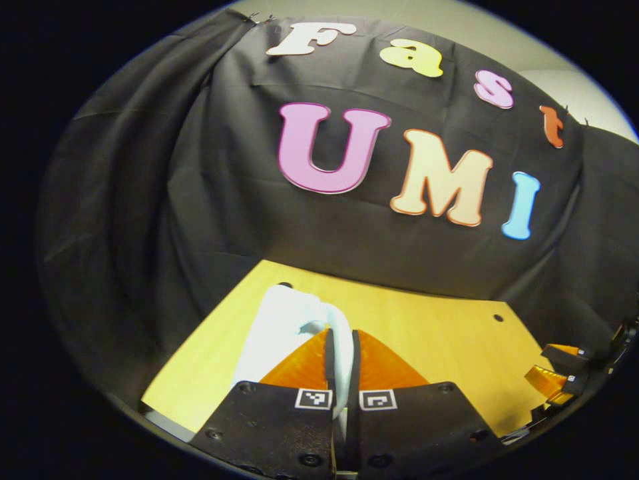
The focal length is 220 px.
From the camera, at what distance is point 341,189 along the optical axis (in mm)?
593

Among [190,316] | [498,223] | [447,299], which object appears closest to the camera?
[498,223]

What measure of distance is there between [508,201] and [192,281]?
1314mm

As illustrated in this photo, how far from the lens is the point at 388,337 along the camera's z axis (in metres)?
0.487

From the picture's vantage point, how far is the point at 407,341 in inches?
18.44

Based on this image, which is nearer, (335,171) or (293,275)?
(335,171)

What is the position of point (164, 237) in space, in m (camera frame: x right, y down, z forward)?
(-0.606, -0.014, 0.668)

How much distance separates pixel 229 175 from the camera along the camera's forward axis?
63.9 centimetres

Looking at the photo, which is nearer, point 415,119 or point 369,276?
point 415,119

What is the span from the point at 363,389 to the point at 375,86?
28.33 inches

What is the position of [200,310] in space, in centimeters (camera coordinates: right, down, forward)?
(-59.5, 37.7, 87.1)

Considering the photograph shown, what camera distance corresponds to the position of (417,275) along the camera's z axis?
0.685m

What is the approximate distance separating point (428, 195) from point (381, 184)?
150 mm

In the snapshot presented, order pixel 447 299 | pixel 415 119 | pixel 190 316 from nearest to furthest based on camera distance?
pixel 415 119 < pixel 447 299 < pixel 190 316

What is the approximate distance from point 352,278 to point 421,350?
0.373m

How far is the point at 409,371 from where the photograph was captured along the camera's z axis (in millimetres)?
74

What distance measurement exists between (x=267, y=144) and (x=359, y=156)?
0.281 m

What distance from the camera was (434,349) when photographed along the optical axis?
43.5 centimetres

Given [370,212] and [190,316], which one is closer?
[370,212]

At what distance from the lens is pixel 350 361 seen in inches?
3.62

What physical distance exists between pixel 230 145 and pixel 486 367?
107.6cm

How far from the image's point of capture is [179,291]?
2.485 feet

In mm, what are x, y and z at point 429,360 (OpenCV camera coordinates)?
(265, 345, 401)
